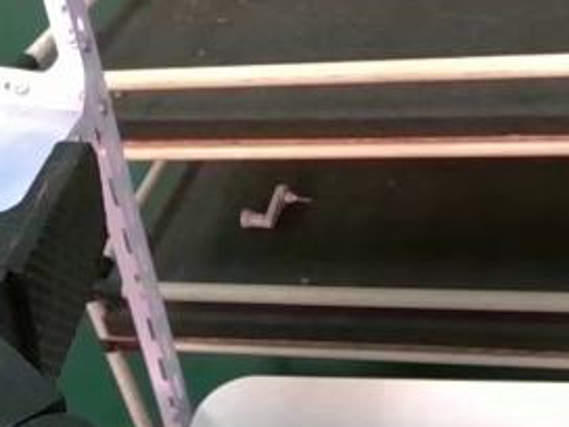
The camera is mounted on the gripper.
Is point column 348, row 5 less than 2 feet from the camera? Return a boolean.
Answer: false
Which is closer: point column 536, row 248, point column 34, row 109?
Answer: point column 34, row 109
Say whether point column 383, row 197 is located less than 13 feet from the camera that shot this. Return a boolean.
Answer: true
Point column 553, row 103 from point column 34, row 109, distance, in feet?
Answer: roughly 2.2 feet
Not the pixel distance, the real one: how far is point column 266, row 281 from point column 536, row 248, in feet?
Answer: roughly 1.5 feet
